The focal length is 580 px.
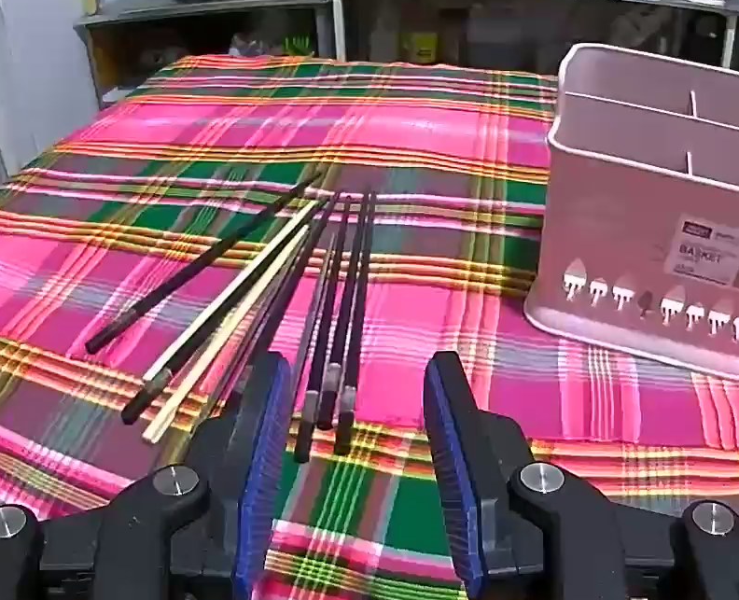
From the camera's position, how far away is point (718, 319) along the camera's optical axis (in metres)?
0.26

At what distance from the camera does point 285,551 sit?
0.719ft

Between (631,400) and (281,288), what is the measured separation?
0.693ft

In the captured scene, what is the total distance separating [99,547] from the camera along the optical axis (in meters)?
0.07

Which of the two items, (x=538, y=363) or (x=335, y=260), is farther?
(x=335, y=260)

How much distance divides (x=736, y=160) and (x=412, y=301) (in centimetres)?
20.0

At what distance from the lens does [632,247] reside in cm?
26.4

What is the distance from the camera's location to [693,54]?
142.6cm

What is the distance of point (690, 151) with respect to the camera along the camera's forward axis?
0.26 metres

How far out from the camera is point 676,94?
0.935ft

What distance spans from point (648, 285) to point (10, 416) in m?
0.35

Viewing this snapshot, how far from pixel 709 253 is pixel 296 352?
0.22 m

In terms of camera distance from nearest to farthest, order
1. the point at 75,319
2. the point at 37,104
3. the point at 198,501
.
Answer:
the point at 198,501 < the point at 75,319 < the point at 37,104

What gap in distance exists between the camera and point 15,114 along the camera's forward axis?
1.23 metres

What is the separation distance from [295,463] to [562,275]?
16.6 centimetres

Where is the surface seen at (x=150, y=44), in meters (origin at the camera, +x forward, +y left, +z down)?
(1.488, 0.648, -0.740)

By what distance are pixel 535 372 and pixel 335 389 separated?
0.10 m

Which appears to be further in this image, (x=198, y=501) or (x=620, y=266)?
(x=620, y=266)

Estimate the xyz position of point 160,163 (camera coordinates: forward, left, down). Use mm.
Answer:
(496, 194, -123)

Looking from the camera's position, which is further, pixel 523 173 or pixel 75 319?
pixel 523 173

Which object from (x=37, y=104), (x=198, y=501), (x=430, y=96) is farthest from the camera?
(x=37, y=104)

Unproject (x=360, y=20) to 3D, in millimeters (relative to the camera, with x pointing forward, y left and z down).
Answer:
(1489, 22, -785)

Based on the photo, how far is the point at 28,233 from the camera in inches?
16.15
